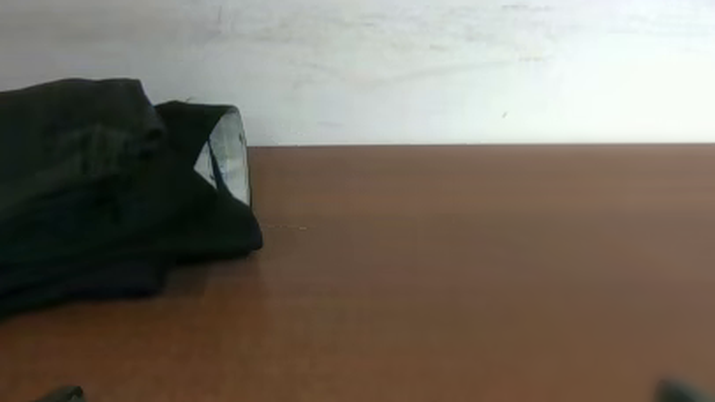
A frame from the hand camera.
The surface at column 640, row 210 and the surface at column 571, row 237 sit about 8.6 centimetres from each other.
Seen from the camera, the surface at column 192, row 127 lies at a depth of 52.1 centimetres.
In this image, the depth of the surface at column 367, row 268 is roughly 42.8 centimetres.
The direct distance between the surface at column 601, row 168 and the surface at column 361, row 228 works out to 26.8 centimetres.
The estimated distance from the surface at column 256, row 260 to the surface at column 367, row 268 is 8.7 centimetres.
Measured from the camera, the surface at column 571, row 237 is 46.2 centimetres away.
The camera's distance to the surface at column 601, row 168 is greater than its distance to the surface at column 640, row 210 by 7.7 centimetres.
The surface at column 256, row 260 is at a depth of 44.3 centimetres.
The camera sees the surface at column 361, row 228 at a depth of 48.0 centimetres.
